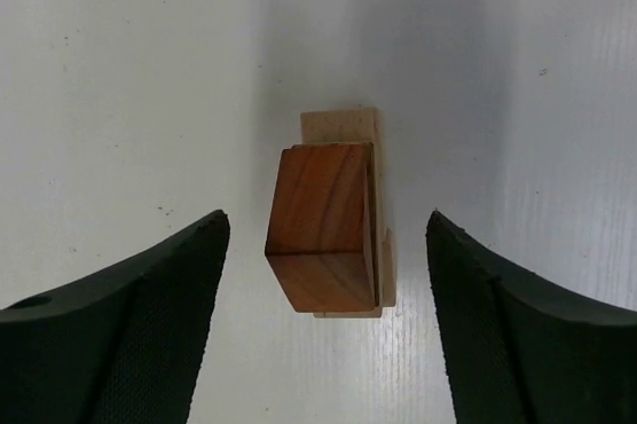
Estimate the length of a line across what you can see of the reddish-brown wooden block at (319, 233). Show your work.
True size ≈ 5.9 cm
Endpoints: (316, 146), (322, 311)
Apparent size = √((322 - 316)² + (311 - 146)²) = 165 px
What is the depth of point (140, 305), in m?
0.087
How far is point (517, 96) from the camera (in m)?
0.218
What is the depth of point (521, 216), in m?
0.222
